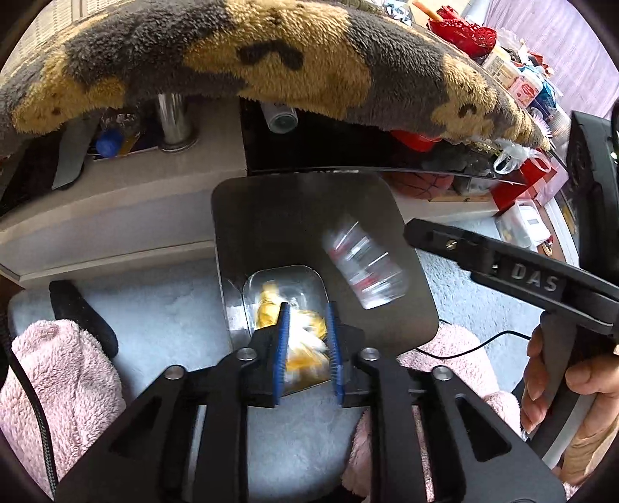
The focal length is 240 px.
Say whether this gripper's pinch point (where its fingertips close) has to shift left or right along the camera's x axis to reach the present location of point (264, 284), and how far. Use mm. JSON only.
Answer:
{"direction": "left", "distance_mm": 35}

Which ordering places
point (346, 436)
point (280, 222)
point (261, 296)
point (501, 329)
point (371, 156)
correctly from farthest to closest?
point (501, 329), point (346, 436), point (371, 156), point (280, 222), point (261, 296)

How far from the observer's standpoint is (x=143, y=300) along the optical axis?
0.343m

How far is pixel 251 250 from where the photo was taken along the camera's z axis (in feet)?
0.627

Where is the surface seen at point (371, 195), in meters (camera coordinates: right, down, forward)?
(0.067, -0.059, 0.250)

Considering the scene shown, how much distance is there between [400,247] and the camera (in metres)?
0.232

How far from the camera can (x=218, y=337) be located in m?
0.362

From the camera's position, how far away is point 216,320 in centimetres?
37.1

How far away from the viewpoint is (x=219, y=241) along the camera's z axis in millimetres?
186

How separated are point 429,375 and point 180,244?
37.5 centimetres

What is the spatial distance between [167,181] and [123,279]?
10.67 inches

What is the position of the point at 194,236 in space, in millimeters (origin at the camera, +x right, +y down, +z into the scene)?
(-176, -18, 333)

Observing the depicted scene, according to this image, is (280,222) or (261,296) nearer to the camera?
(261,296)

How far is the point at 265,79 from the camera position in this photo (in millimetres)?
120

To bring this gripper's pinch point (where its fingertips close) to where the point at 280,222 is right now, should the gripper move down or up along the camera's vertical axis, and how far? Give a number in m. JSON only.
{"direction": "up", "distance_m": 0.058}

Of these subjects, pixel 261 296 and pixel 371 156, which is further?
pixel 371 156

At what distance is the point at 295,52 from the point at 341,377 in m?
0.163

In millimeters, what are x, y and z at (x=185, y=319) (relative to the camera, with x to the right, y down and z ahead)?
(-213, 120, 356)

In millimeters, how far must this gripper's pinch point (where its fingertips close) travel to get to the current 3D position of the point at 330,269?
77

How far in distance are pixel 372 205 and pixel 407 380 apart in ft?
0.671

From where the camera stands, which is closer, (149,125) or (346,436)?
(149,125)

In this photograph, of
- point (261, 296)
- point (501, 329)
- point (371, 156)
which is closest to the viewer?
point (261, 296)

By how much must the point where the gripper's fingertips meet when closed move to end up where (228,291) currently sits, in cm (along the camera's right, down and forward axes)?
(-6.1, -0.2, 4.1)

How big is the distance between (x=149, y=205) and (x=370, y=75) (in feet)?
0.837

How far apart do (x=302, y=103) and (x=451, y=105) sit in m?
0.143

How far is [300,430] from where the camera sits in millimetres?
327

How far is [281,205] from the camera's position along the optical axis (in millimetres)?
216
